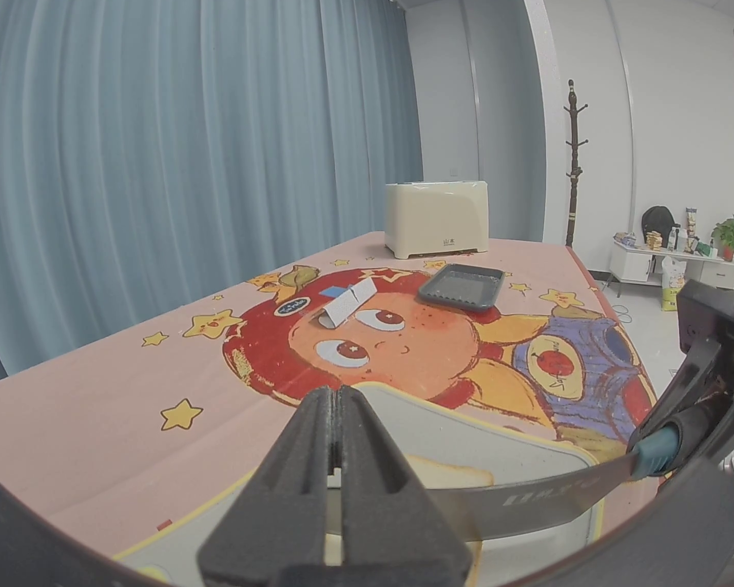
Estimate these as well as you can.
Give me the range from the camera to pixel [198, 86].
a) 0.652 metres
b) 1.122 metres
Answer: a
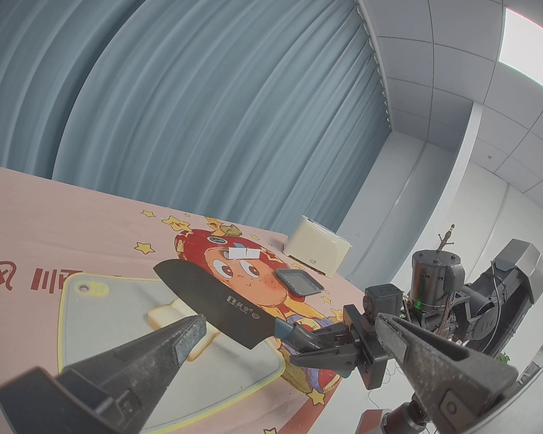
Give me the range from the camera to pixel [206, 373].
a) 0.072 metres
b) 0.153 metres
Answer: b
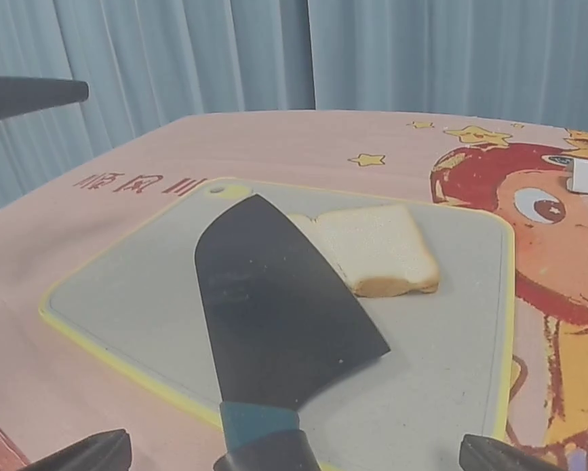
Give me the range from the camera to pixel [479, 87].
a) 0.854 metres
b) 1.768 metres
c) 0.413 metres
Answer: a
